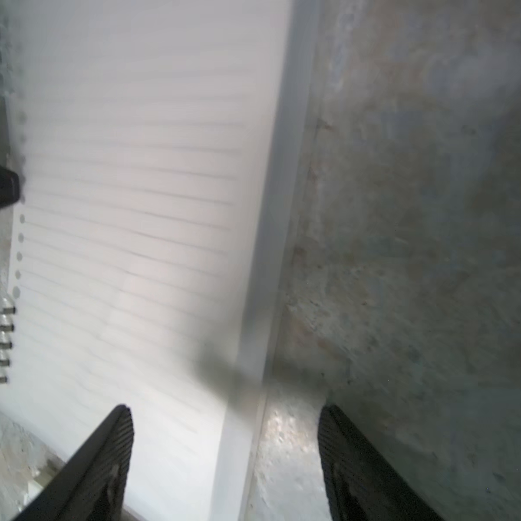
Question: hand lined up w/ the white-paged notebook at (146, 87) to within 4 centimetres? Answer yes or no.
Answer: No.

Question: What's the depth to the white-paged notebook at (146, 87) (centimeters)? Number only.
Answer: 12.0

